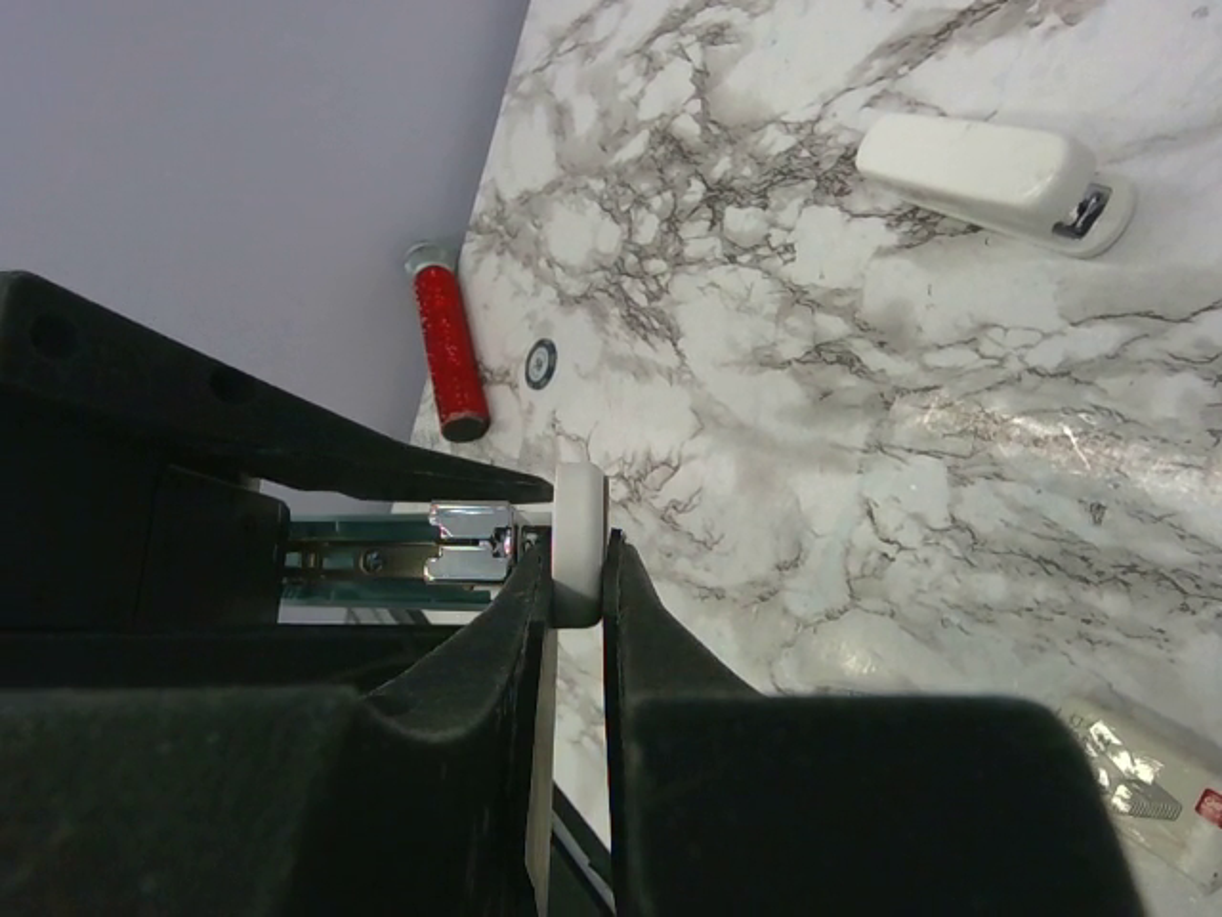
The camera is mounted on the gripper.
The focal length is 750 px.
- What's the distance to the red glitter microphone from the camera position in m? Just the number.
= 0.611
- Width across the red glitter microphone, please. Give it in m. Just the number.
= 0.042
